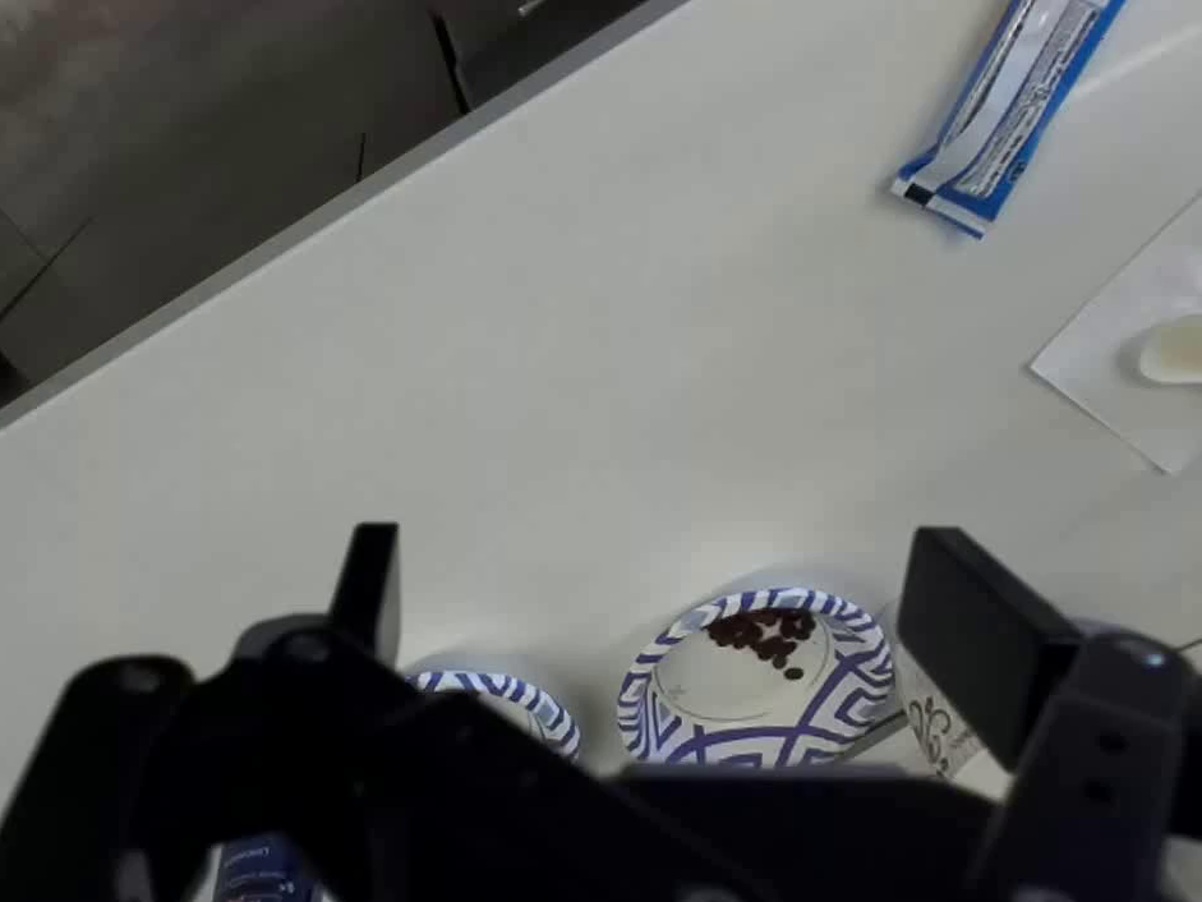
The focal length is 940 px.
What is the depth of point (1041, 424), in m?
0.470
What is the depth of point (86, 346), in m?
1.335
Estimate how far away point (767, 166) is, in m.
0.397
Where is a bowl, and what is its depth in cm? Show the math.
Location: (749, 695)
Opposite edges: (623, 677), (893, 677)
Apparent span = 893 − 623 = 270 px
Real span ≈ 14.7 cm
Depth = focal length × real span / apparent span = 940 × 14.7 / 270 = 51.2 cm
